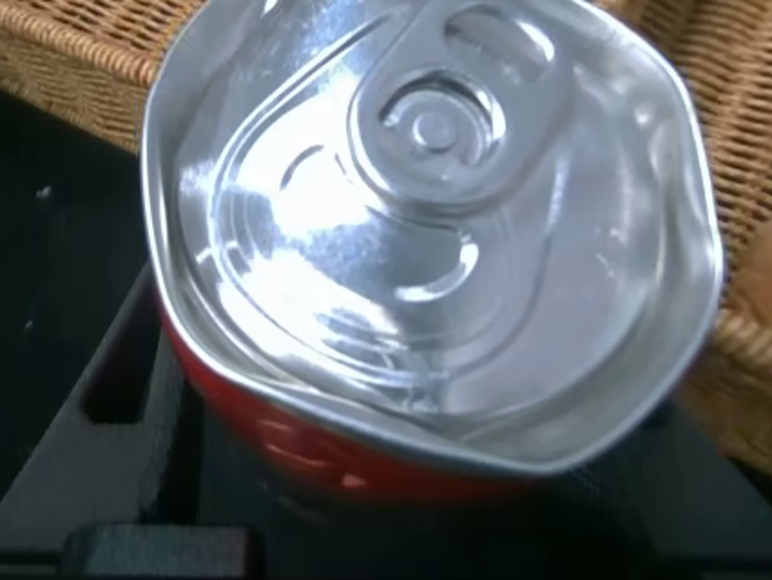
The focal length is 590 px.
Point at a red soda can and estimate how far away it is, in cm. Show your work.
Position in the image: (430, 207)
Edge pixels: (145, 224), (714, 209)
Size in pixels = √((714 - 145)² + (224 - 209)²) = 569 px
Physical size ≈ 8.1 cm
Depth = focal length · physical size / size in pixels = 590 · 8.1 / 569 = 8.4 cm
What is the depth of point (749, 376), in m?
0.13
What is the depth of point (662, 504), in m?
0.08
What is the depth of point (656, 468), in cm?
8.4
